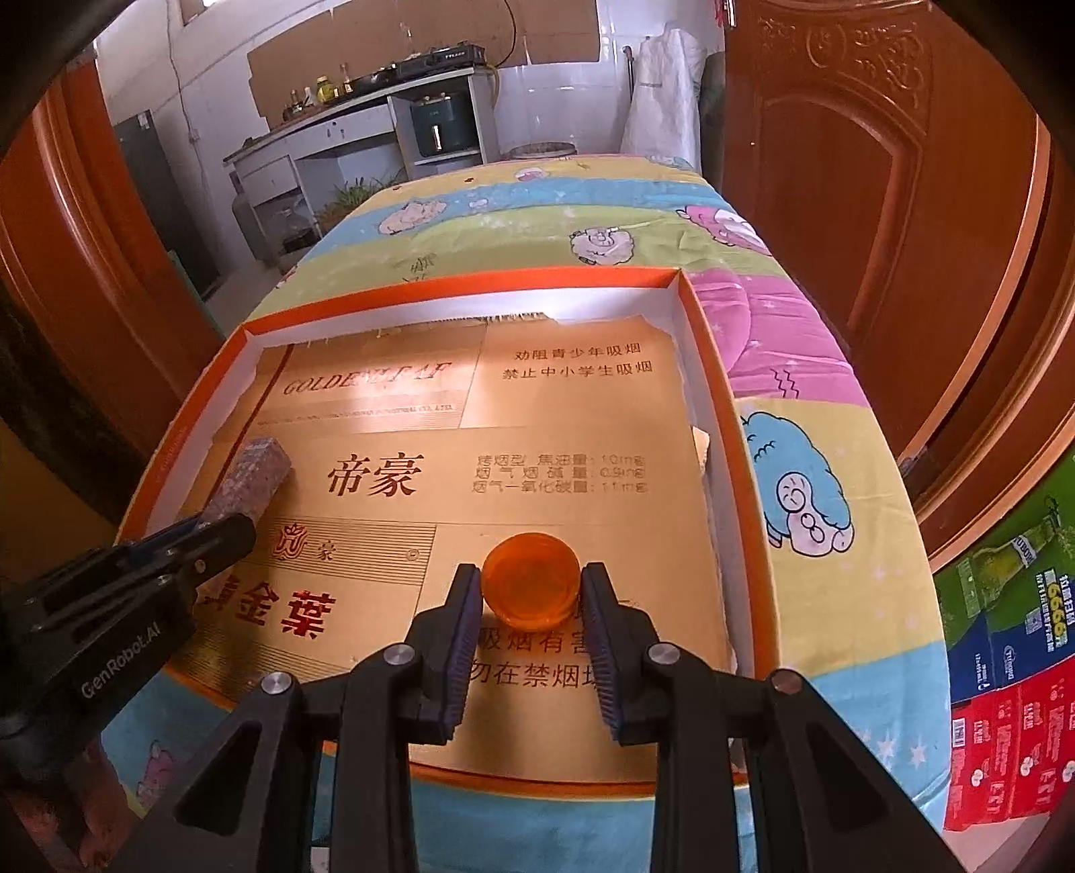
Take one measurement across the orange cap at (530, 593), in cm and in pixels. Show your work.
Real size ≈ 3.0 cm
Edges: (530, 532), (530, 631)
Size in the image = 631 - 532 = 99 px
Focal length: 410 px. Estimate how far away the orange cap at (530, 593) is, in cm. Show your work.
Distance from the camera = focal length × real size / size in the image = 410 × 3.0 / 99 = 12.4 cm
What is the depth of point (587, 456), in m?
0.166
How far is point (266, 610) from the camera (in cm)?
13.5
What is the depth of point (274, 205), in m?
1.405
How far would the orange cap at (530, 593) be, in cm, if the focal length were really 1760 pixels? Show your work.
Distance from the camera = focal length × real size / size in the image = 1760 × 3.0 / 99 = 53.3 cm
